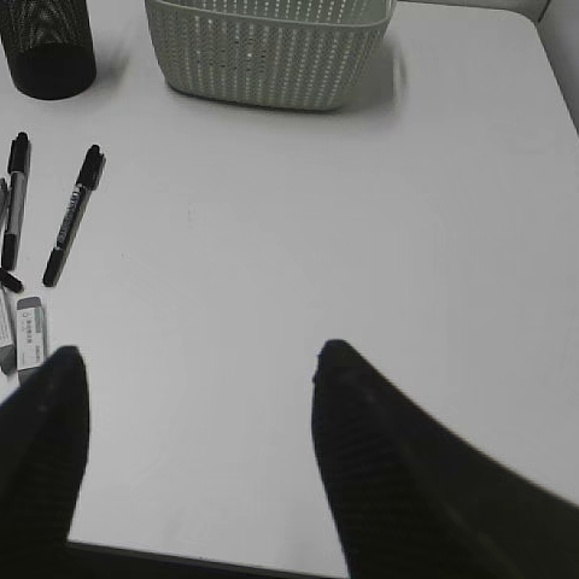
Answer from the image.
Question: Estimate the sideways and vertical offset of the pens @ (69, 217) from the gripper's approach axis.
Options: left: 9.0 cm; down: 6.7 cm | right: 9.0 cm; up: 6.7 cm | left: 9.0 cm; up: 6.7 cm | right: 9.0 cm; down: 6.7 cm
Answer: left: 9.0 cm; down: 6.7 cm

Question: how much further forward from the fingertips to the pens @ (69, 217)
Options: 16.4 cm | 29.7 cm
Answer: 29.7 cm

